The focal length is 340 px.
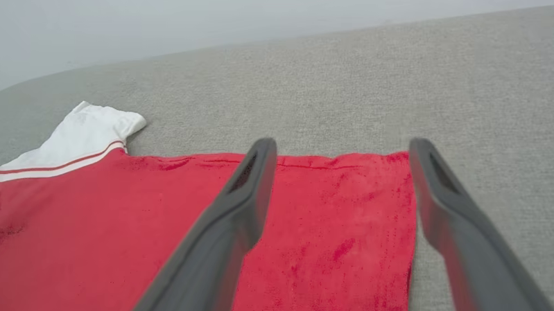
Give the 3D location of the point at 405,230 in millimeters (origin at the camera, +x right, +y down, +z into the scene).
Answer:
(83, 49, 212)

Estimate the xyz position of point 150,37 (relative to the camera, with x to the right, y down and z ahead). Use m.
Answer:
(-0.272, -0.259, 0.781)

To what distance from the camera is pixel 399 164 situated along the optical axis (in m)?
0.245

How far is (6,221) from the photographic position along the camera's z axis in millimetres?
355

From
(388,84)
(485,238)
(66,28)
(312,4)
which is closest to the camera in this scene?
(485,238)

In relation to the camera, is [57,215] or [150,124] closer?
[57,215]

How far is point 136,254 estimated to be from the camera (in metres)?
0.279

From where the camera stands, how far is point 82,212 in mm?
332

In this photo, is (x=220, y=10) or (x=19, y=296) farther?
(x=220, y=10)

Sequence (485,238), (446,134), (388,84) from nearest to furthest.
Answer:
(485,238) → (446,134) → (388,84)

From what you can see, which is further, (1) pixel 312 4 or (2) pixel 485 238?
(1) pixel 312 4

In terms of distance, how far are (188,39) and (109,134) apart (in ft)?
1.384

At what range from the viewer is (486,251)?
62mm

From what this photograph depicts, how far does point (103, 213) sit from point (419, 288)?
264mm

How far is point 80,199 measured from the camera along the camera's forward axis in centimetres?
34.6

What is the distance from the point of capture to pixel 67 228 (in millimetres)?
326

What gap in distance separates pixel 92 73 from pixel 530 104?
634 millimetres

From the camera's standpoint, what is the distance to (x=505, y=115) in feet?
0.820

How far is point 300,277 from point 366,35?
0.328m

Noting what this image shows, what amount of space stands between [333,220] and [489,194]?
0.108 metres

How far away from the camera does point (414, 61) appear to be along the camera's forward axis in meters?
0.338

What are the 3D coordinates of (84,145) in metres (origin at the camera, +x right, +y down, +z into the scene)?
(-0.206, -0.012, 0.409)

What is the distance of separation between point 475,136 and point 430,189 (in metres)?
0.206
